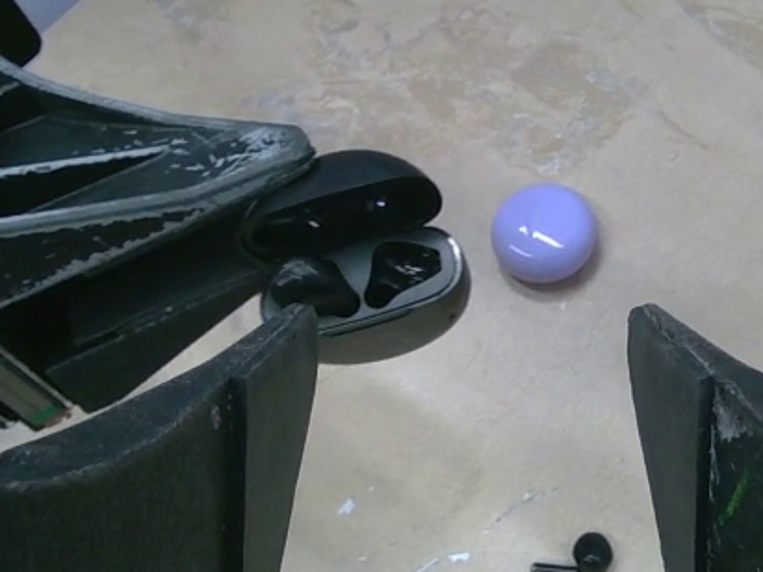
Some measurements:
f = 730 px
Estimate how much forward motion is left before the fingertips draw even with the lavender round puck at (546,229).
Around 135 millimeters forward.

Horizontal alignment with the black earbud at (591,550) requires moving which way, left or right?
Right, no doubt.

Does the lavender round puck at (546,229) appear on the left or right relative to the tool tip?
Right, judging by the image.

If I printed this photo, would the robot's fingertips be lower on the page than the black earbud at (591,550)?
No.

